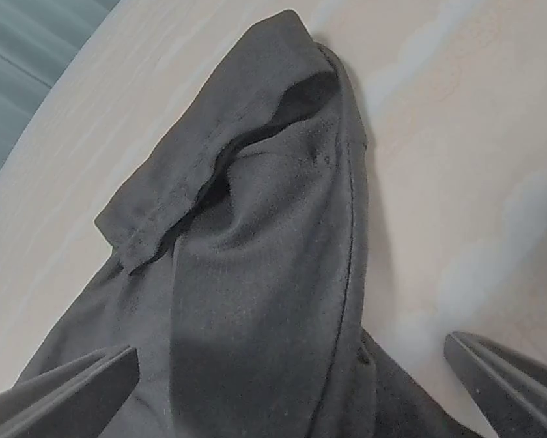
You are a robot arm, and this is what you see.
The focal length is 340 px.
Query: Give me the range from the camera to the surface at (499, 96). Answer in inches.
Result: 3.8 inches.
Query: I want the one farther from the camera, the surface at (268, 120) or the surface at (40, 70).
Result: I'd go with the surface at (40, 70).
Query: From where the camera stands, is the surface at (42, 27) or the surface at (3, 331) closer?
Result: Should be the surface at (3, 331).
